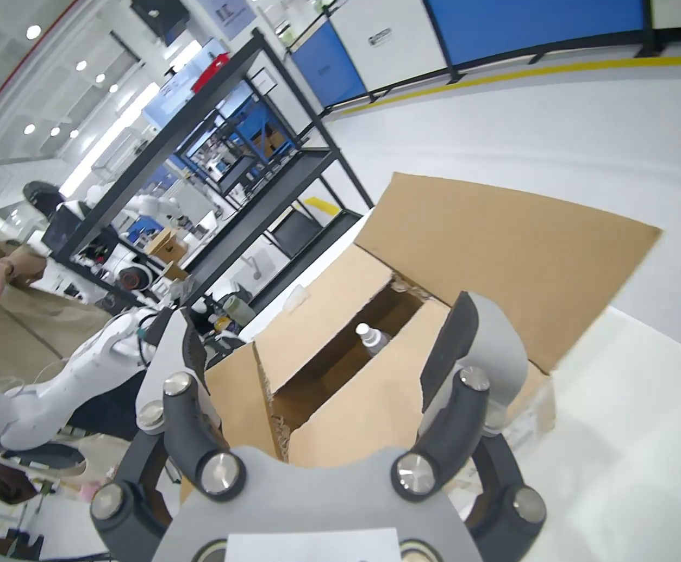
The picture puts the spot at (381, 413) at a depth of 8.9 in.
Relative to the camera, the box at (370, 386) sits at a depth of 9.7 in.
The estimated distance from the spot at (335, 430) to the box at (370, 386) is 2.0 in.
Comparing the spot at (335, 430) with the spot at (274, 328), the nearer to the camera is the spot at (335, 430).
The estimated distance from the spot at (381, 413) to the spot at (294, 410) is 6.5 in.
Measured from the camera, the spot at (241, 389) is 13.7 in away.
